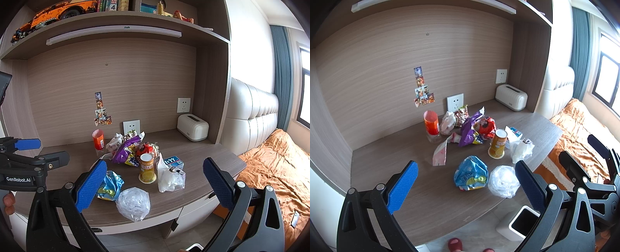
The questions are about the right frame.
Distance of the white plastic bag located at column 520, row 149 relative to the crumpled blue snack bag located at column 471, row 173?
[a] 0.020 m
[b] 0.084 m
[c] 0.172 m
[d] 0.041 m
[c] 0.172 m
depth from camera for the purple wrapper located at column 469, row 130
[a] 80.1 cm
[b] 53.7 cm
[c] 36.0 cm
[c] 36.0 cm
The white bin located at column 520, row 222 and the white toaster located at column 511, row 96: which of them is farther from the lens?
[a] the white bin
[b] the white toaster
[a] the white bin
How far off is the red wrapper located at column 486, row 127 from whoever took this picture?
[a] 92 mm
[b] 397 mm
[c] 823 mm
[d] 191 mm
[b] 397 mm
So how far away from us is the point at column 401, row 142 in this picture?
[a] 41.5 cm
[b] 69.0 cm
[a] 41.5 cm
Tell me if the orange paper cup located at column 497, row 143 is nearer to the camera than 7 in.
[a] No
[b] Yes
[a] No
